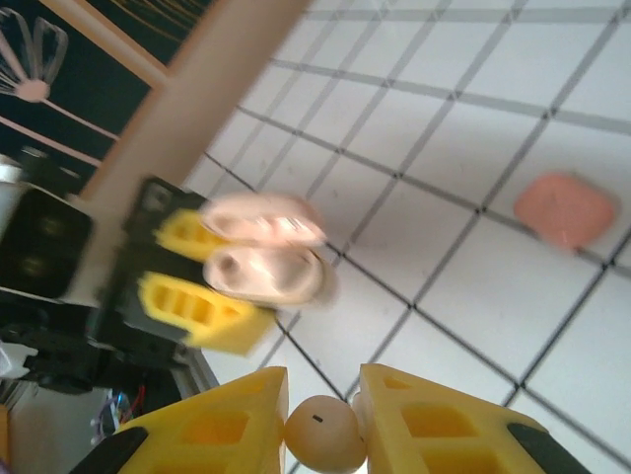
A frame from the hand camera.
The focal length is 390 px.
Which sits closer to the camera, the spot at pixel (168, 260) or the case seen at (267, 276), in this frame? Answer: The case seen at (267, 276) is nearer the lens.
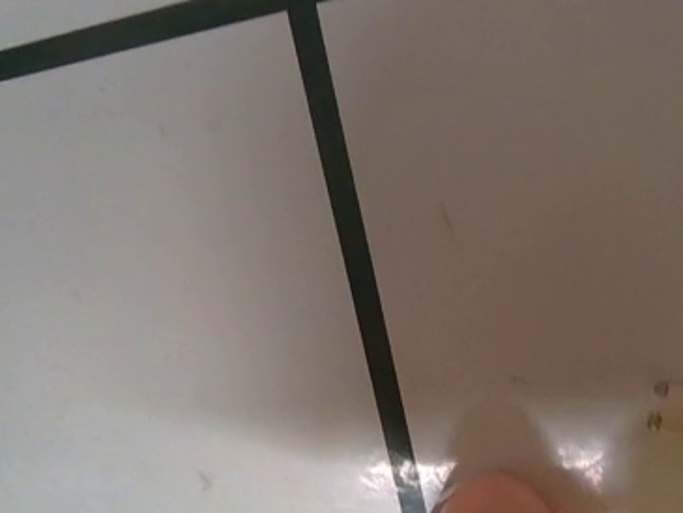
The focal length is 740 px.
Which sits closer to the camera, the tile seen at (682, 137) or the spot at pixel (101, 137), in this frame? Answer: The tile seen at (682, 137) is nearer the lens.
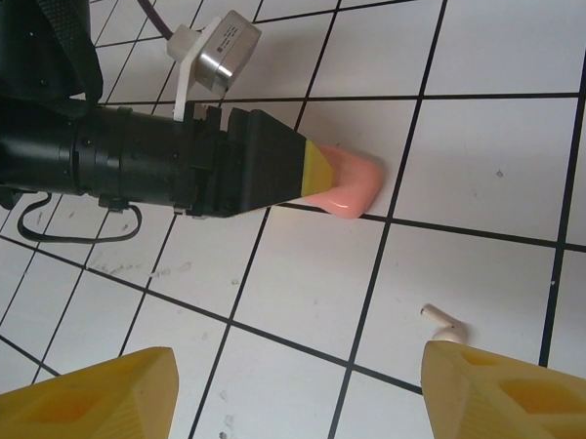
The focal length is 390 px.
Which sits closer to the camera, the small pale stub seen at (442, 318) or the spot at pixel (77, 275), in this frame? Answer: The small pale stub seen at (442, 318) is nearer the lens.
